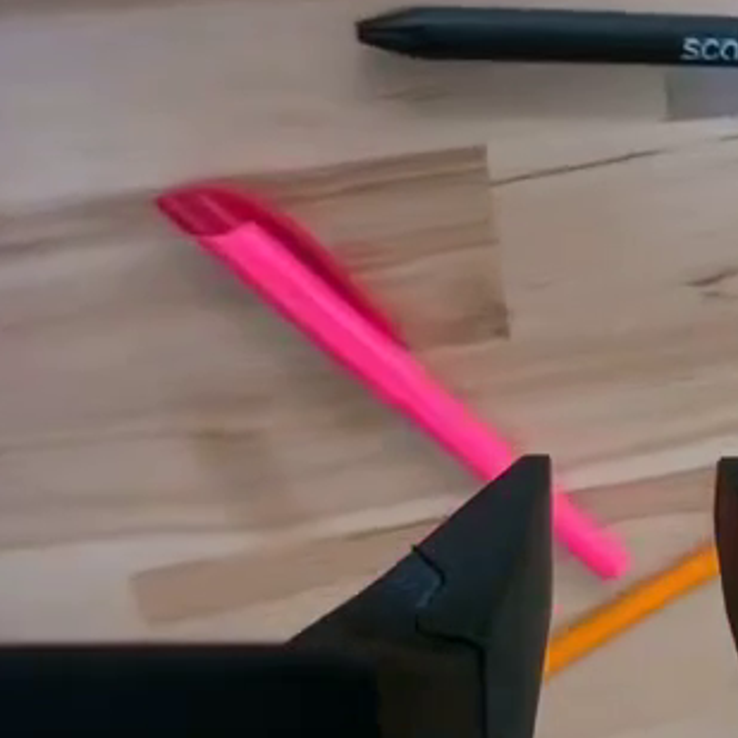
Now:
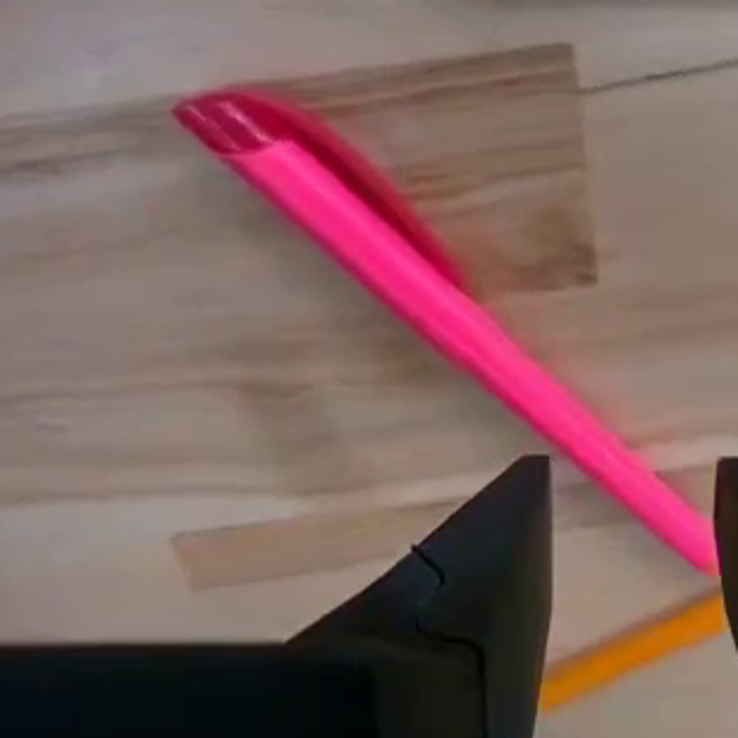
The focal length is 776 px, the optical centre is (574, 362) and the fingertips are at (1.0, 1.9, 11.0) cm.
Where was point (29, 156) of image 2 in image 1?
[15, 238]
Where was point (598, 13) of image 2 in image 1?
[505, 122]
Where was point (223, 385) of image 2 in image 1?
[180, 435]
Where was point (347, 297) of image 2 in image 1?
[296, 354]
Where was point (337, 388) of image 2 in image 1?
[284, 433]
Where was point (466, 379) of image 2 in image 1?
[401, 421]
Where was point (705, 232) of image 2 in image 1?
[596, 293]
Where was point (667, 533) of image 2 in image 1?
[573, 546]
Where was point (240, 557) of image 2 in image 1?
[192, 592]
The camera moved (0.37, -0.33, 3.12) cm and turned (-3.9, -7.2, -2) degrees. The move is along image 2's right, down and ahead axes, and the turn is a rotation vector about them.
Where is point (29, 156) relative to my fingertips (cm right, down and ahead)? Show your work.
In image 1: (15, 238)
Lens distortion: small
Without the rotation = (15, 238) rotated by (3.9, 7.2, 2) degrees = (150, 178)
Shift in x = 150 - 29 = 121 px
Pixels from centre = 150 - 574 = -424 px
Depth = (focal length × move right - pixels from centre × move ahead) / shift = (776 × 0.37 - (-424) × 3.12) / 121 = (287.12 - (-1322.88)) / 121 = 1610 / 121 = 13.3 cm
Right of the camera ≈ -9.5 cm
Down from the camera ≈ -3.6 cm
From the fingertips = (right, down, depth) - fingertips = (-9.5, -3.6, 13.3) - (1.0, 1.9, 11.0) = (-10.5, -5.5, 2.3) cm
Would closing now pinch that exact spot? no
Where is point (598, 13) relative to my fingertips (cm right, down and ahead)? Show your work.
In image 1: (505, 122)
Lens distortion: small
Without the rotation = (505, 122) rotated by (3.9, 7.2, 2) degrees = (612, 63)
Shift in y = 63 - 13 = 50 px
Pixels from centre = 63 - 362 = -299 px
Depth = (focal length × move down - pixels from centre × move ahead) / shift = (776 × (-0.33) - (-299) × 3.12) / 50 = (-256.08 - (-932.88)) / 50 = 676.8 / 50 = 13.5 cm
Right of the camera = (x - centre x) × depth / focal length = (598 - 574) × 13.5 / 776 = 0.4 cm
Down from the camera = (y - centre y) × depth / focal length = (13 - 362) × 13.5 / 776 = -6.1 cm
From the fingertips = (right, down, depth) - fingertips = (0.4, -6.1, 13.5) - (1.0, 1.9, 11.0) = (-0.6, -8.0, 2.5) cm
Would closing now pinch that exact spot? no
